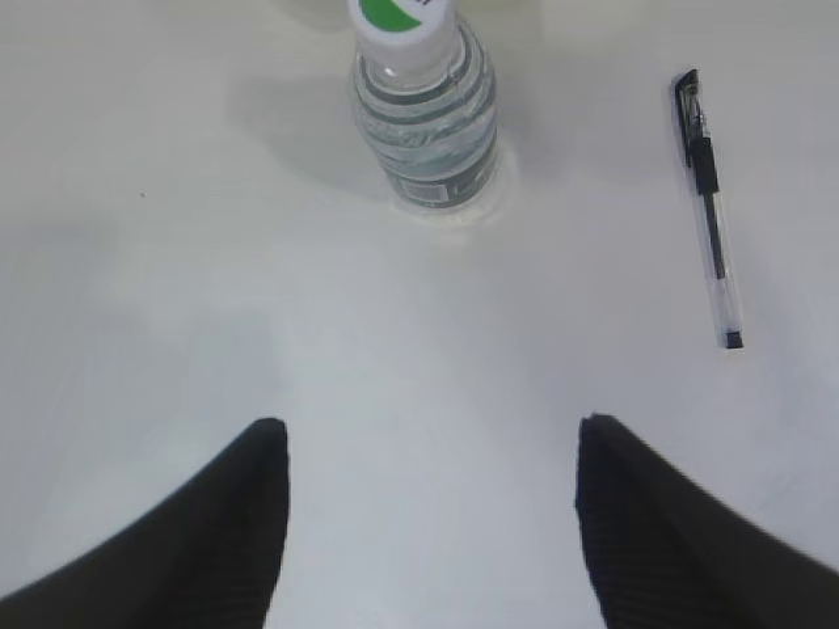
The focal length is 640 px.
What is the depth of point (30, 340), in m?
0.373
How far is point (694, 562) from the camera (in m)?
0.074
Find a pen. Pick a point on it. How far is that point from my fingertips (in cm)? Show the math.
Where the fingertips would meet: pixel (433, 463), depth ~ 12.0 cm
Pen: pixel (688, 110), depth ~ 34.7 cm
Ahead = object depth - fingertip depth = 34.7 - 12.0 = 22.7 cm
Right of the fingertips ~ 14.1 cm
Down from the fingertips ~ -12.9 cm
Total distance = sqrt(ahead**2 + right**2 + down**2) = sqrt(22.7**2 + 14.1**2 + (-12.9)**2) = 29.7 cm
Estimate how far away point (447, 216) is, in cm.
35.8
